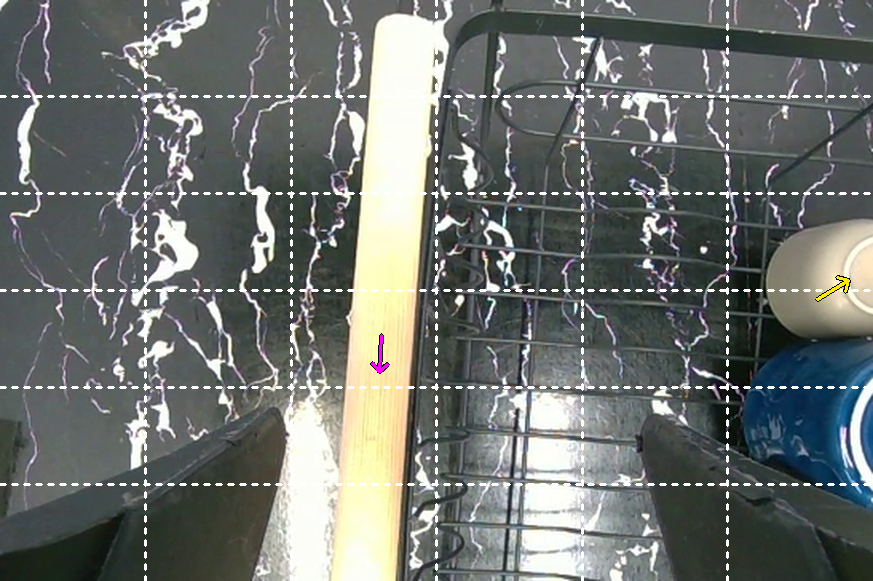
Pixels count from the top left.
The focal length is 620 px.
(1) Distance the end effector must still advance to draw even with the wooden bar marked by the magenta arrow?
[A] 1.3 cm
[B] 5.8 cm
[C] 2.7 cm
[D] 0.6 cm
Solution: [C]
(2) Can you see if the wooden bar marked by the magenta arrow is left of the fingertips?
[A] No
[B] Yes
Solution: [B]
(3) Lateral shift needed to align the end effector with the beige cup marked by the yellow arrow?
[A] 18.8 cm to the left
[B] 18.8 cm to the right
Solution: [B]
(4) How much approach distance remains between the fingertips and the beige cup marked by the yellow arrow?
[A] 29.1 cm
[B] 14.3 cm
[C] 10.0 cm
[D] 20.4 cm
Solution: [B]
